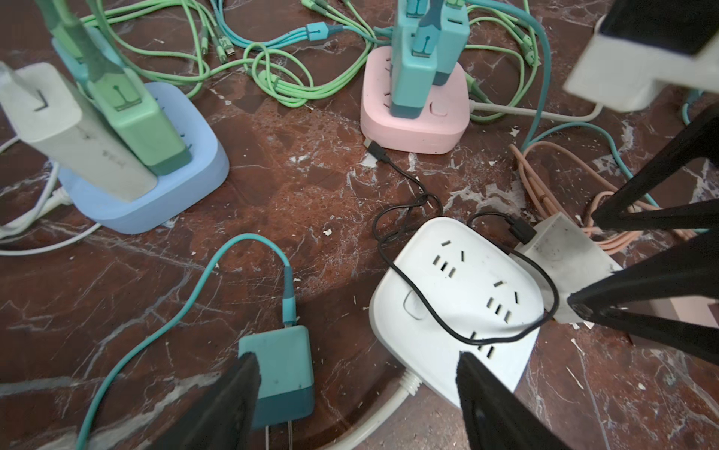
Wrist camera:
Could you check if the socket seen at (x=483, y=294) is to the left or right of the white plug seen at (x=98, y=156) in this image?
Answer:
right
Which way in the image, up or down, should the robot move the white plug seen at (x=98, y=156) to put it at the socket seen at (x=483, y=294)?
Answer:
down
